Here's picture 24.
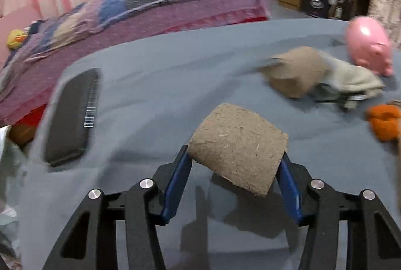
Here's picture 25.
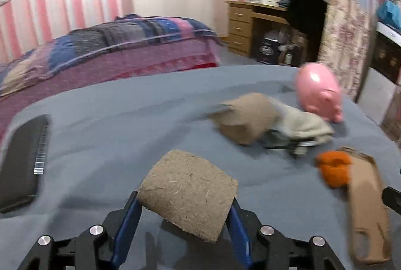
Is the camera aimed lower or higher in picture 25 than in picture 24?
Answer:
higher
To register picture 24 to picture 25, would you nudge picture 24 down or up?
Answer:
down
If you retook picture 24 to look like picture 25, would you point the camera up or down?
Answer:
up
